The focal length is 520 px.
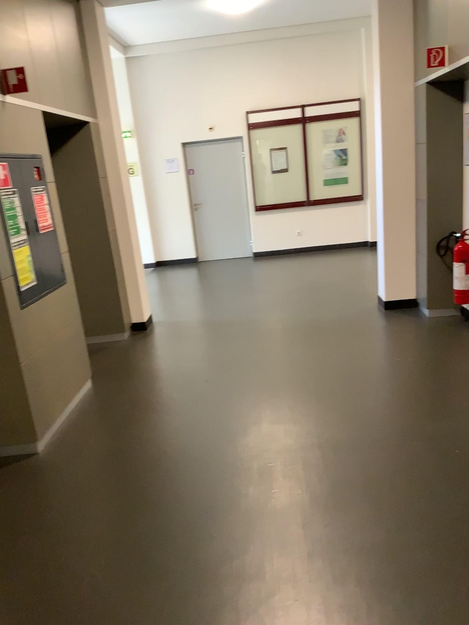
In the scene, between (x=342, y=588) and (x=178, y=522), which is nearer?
(x=342, y=588)

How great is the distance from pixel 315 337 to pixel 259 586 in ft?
9.47

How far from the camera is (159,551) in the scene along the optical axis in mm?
2234

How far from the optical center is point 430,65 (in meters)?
3.93

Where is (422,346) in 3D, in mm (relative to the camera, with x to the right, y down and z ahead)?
(1524, 331, 4184)

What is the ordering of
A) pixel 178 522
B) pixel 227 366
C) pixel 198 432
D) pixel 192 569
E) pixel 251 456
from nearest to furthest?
pixel 192 569 < pixel 178 522 < pixel 251 456 < pixel 198 432 < pixel 227 366

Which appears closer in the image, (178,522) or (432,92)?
(178,522)

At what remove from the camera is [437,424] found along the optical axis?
3008 millimetres

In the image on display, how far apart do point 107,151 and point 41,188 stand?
150 centimetres

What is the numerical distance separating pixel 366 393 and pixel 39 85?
3.17 m

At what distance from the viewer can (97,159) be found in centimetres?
480

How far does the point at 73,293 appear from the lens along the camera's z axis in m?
4.05

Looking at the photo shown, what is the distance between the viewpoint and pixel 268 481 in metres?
2.66

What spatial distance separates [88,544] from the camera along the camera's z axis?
91.7 inches

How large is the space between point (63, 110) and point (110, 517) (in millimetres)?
3157

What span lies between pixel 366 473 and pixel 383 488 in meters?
0.14

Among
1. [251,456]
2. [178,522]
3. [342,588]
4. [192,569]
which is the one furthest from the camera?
[251,456]

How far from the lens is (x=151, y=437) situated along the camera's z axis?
10.5 feet

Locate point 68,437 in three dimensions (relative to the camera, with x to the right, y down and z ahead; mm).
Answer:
(-1054, 840, 3320)

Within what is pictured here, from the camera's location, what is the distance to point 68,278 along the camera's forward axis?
3.97m

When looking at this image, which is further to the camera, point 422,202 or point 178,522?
point 422,202

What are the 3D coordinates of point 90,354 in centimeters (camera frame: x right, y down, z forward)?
(-132, 45, 480)

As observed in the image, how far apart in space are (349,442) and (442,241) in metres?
2.46
